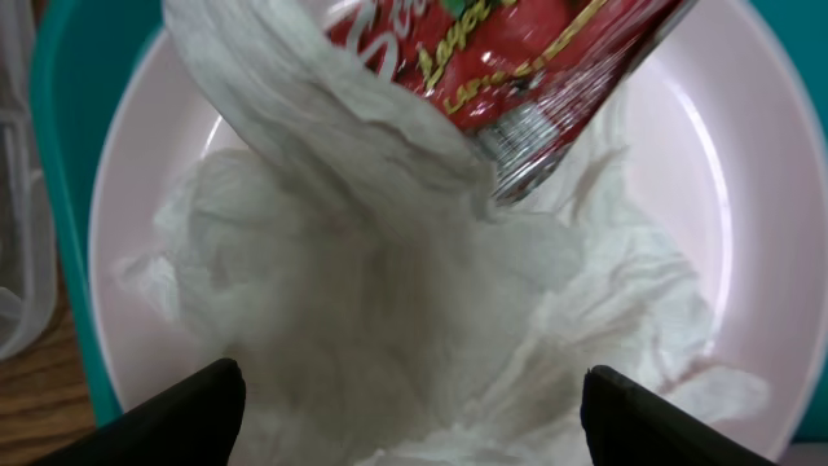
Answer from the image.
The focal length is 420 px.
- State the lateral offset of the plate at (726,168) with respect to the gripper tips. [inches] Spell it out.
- right by four inches
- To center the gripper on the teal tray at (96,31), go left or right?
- left
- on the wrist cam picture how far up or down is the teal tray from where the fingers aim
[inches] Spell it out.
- up by three inches
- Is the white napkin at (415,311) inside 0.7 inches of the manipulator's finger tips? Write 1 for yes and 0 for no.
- 0
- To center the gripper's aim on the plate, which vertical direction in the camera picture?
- up
